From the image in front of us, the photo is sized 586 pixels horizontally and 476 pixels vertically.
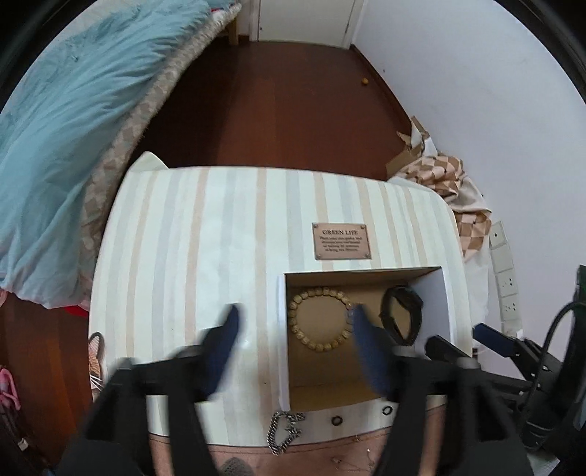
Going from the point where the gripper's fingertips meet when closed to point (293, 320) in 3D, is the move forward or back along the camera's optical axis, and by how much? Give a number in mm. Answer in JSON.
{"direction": "forward", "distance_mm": 105}

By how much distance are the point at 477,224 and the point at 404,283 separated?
58.2 cm

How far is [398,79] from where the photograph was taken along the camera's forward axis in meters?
1.010

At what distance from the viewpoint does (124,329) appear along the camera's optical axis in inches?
8.24

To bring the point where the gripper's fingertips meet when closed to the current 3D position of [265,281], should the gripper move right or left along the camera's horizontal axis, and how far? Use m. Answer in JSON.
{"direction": "left", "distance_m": 0.033}

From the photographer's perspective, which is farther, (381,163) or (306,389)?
(381,163)

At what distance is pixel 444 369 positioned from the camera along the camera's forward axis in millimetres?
62

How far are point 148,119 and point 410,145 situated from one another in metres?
0.878

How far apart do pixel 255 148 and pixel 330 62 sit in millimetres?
1215

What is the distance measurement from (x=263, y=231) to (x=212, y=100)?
1.139 meters

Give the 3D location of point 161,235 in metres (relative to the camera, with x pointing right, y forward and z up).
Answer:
(-0.173, 0.256, 0.017)

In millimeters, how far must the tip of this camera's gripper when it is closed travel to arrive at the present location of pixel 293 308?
113

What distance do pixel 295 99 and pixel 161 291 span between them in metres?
1.208

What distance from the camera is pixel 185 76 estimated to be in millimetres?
1067

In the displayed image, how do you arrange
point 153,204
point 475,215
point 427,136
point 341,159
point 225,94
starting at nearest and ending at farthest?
point 153,204
point 475,215
point 427,136
point 341,159
point 225,94

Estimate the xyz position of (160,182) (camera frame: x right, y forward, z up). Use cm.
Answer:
(-19.8, 28.1, 9.7)

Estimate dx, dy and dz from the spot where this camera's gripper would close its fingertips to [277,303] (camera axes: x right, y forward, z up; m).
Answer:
(-0.019, 0.118, -0.027)

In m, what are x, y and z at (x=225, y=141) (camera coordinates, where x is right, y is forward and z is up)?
(-0.304, 0.884, 0.473)

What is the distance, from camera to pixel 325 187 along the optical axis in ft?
1.007

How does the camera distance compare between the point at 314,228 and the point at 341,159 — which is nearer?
the point at 314,228

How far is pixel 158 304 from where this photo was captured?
0.749 ft

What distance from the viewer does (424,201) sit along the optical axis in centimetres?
32.9

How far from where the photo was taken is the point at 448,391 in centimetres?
5.7

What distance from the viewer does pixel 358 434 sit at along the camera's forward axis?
0.201 metres

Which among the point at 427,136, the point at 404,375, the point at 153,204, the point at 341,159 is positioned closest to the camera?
the point at 404,375

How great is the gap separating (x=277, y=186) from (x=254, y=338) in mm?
197

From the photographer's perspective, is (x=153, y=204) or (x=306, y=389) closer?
(x=306, y=389)
